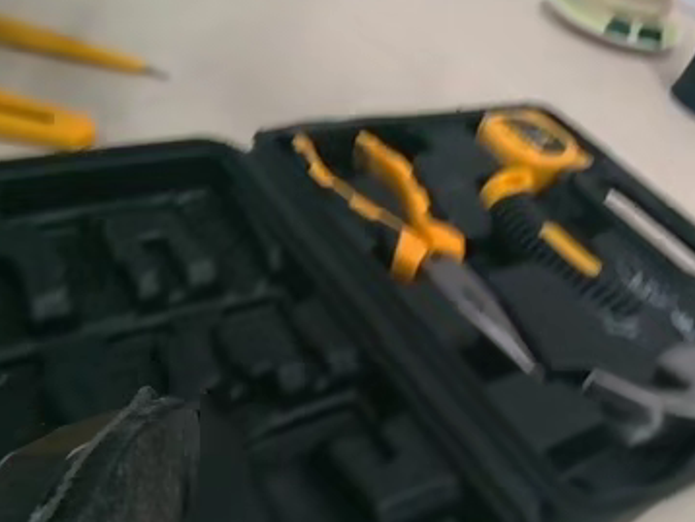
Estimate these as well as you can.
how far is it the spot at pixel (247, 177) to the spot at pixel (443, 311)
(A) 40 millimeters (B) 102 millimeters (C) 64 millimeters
B
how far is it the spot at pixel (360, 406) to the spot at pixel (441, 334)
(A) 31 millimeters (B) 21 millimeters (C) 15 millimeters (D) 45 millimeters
D
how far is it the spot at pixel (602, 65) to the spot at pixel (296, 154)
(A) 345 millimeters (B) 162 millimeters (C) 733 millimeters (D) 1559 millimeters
A
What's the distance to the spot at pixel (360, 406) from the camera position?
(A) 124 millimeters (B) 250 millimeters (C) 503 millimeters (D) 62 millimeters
B
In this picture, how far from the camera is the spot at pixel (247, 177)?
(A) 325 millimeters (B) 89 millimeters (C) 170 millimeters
A
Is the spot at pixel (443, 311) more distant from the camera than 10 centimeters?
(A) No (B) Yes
B
